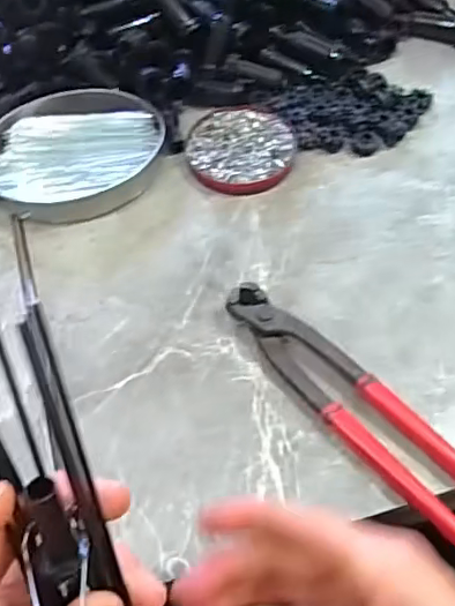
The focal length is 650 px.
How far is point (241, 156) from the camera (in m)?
0.48
